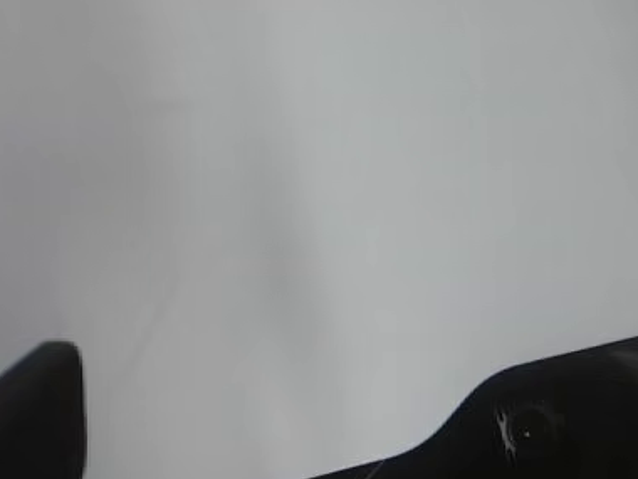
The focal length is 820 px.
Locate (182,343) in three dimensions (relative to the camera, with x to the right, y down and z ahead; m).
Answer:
(-0.060, 0.046, 0.371)

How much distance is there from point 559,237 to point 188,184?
17.4 cm

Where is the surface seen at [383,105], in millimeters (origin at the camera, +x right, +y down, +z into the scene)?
(31, -64, 392)

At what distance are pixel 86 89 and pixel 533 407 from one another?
9.85 inches

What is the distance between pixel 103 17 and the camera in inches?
15.40

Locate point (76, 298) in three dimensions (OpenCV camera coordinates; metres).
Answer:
(-0.107, 0.026, 0.371)

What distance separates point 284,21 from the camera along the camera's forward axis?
0.396m

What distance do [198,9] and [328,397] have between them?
19.3 cm

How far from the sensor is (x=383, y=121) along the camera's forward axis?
39.0cm

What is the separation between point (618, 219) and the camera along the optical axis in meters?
0.388

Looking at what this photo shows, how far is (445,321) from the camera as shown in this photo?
0.378m

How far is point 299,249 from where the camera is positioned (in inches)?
14.94

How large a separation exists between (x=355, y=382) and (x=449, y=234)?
0.080 metres

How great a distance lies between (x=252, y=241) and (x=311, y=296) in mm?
37

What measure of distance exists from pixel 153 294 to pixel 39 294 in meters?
0.050

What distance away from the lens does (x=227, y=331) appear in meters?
0.373

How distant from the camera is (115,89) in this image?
0.386 m

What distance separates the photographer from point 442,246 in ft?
1.256
